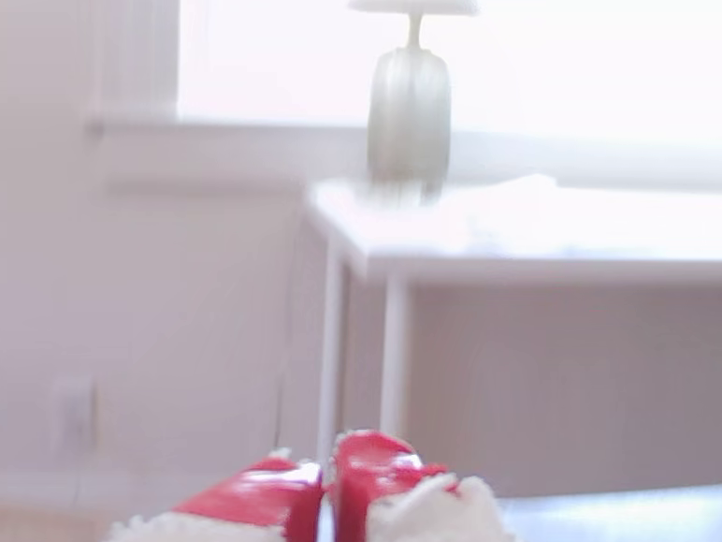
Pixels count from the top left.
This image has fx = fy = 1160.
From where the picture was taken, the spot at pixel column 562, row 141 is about 1.9 m away.
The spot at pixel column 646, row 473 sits 2.0 m from the camera.
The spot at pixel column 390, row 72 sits 1.7 m from the camera.
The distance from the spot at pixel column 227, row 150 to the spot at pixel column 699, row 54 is 0.8 m.
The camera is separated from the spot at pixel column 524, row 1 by 1.9 m.
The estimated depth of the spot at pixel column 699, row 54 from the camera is 1.9 m.
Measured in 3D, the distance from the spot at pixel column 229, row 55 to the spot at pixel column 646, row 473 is 1.1 m.
